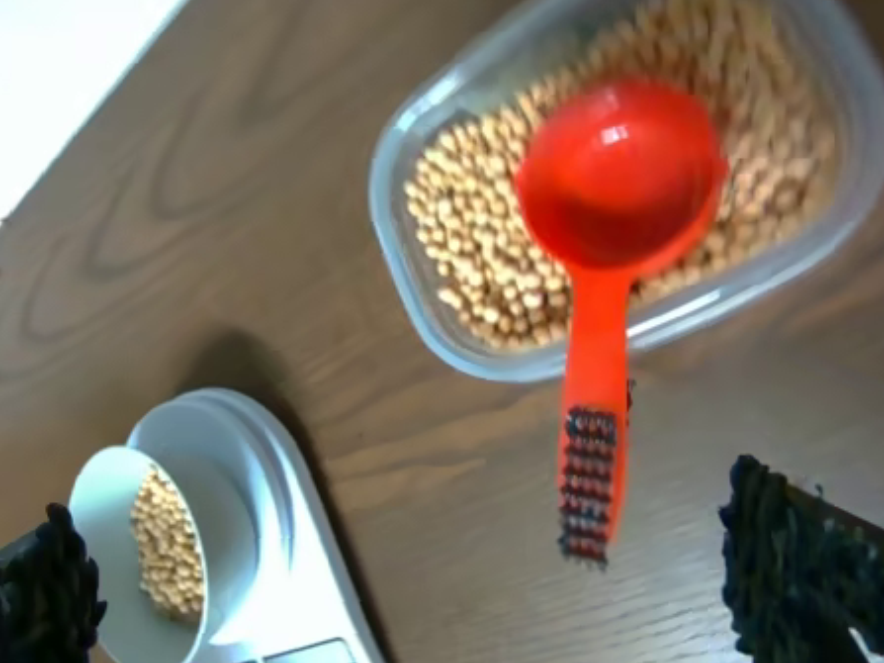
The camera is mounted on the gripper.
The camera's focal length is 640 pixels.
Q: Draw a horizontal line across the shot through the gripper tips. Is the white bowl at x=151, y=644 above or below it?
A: Below.
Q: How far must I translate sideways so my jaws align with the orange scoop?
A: Right 8.1 cm.
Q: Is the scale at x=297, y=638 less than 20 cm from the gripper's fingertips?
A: No.
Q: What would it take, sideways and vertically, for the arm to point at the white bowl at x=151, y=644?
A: Left 12.8 cm / down 23.2 cm.
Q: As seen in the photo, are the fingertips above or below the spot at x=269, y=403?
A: Below.
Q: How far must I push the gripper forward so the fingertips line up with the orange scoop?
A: 15.2 cm.
